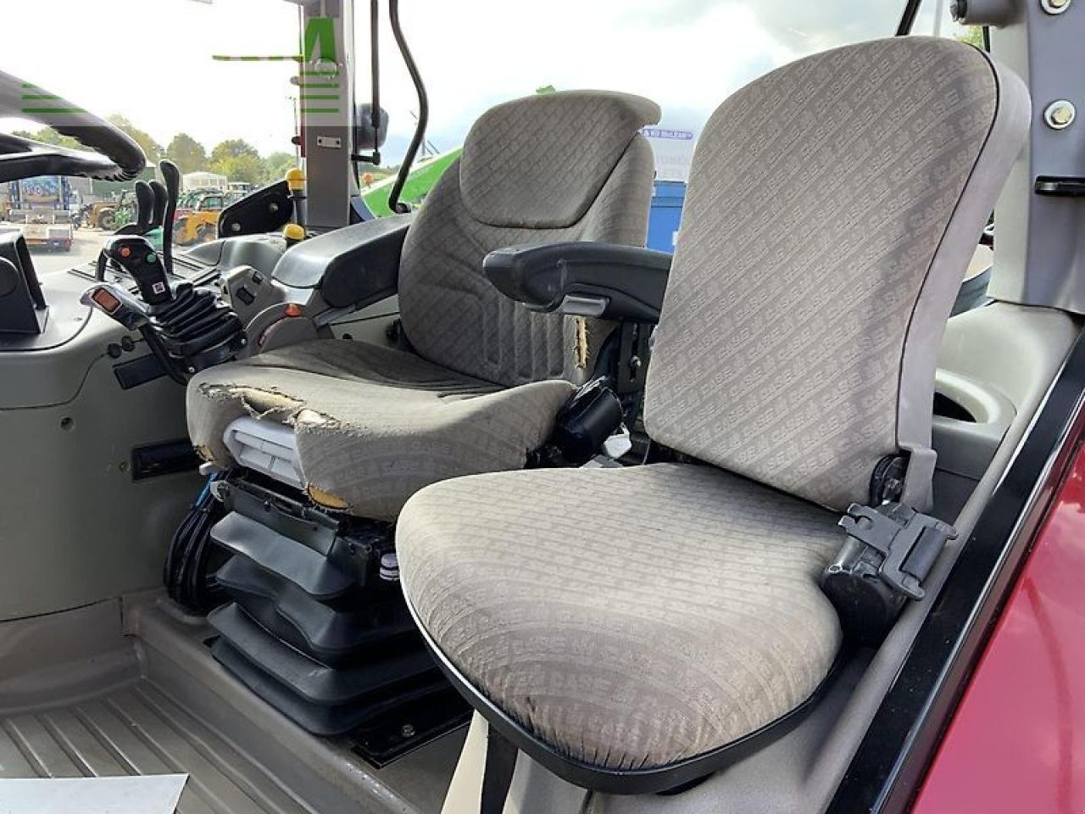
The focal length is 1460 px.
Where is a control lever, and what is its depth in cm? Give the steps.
Pixel: (170, 209)
Edge pixels: (167, 271), (170, 161)
Size in the image = sqrt((170 - 167)^2 + (271 - 161)^2) = 110 px
Physical size ≈ 16.1 cm
Depth = focal length * physical size / size in the image = 1460 * 16.1 / 110 = 213.7 cm
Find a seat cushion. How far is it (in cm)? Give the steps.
Pixel: (625, 604)
Edge pixels: (400, 571), (840, 632)
Size in the image = sqrt((840 - 400)^2 + (632 - 571)^2) = 444 px
Physical size ≈ 34.5 cm
Depth = focal length * physical size / size in the image = 1460 * 34.5 / 444 = 113.4 cm
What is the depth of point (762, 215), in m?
1.393
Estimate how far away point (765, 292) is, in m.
1.371
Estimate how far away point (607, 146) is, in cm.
192.7
